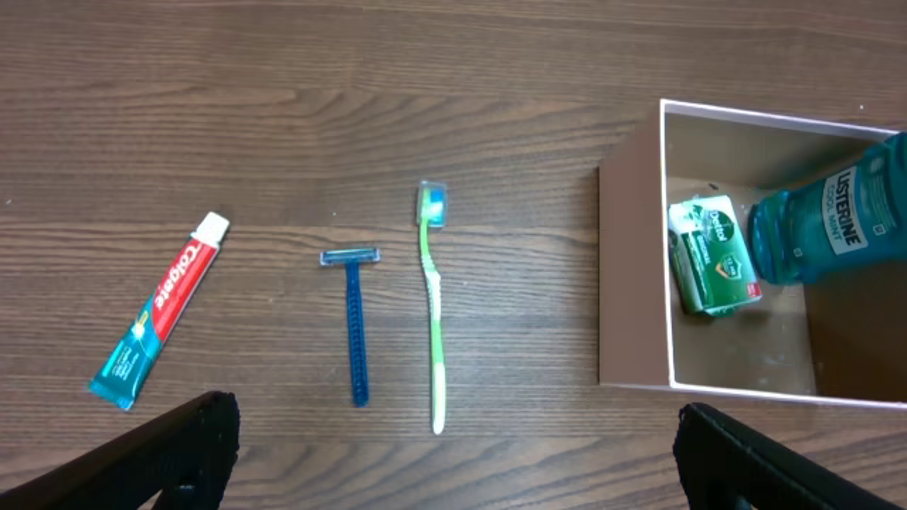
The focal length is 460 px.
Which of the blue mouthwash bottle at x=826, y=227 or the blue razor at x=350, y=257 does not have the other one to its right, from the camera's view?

the blue mouthwash bottle

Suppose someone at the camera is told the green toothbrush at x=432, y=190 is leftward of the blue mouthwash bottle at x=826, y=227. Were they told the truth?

yes

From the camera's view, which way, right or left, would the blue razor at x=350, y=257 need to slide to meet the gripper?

right

